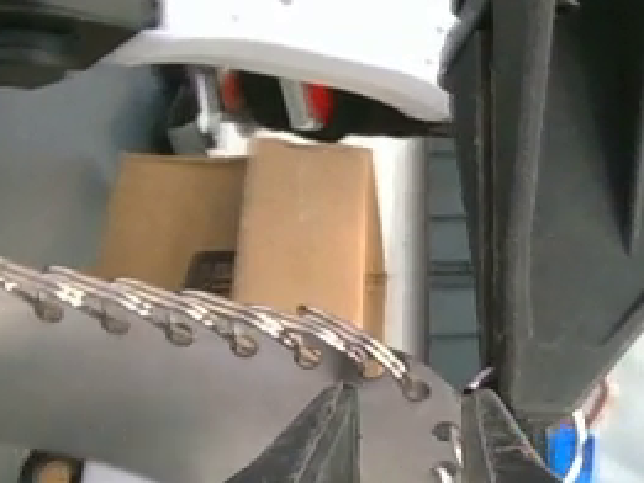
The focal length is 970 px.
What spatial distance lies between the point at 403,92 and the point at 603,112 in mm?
315

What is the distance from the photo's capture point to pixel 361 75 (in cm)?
46.1

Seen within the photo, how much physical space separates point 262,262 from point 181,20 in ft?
0.87

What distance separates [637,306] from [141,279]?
547mm

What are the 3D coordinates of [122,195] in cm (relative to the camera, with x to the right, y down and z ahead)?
(-14.3, -3.3, 72.9)

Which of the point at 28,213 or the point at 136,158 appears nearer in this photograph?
the point at 28,213

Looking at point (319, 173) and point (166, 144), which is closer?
point (319, 173)

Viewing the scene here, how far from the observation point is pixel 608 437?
8.254ft

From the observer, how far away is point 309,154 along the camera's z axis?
2.360 feet

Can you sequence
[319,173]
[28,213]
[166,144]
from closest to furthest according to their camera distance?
[28,213] → [319,173] → [166,144]

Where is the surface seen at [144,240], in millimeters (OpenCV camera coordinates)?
(-122, 0, 699)

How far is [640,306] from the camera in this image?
161 millimetres

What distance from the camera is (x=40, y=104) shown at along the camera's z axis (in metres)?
0.66

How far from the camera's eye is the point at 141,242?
69.8cm

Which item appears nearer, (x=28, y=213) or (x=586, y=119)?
(x=586, y=119)

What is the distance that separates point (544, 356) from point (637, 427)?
2542 mm

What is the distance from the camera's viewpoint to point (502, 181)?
0.538 ft

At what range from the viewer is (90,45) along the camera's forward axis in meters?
0.40

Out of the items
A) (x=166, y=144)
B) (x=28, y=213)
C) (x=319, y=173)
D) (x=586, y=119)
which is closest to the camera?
(x=586, y=119)

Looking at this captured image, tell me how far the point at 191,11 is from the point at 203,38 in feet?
0.04

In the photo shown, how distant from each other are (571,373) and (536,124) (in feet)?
0.14

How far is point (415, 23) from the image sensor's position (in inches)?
18.61

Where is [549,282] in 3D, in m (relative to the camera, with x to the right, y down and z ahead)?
(0.038, 0.007, 0.159)
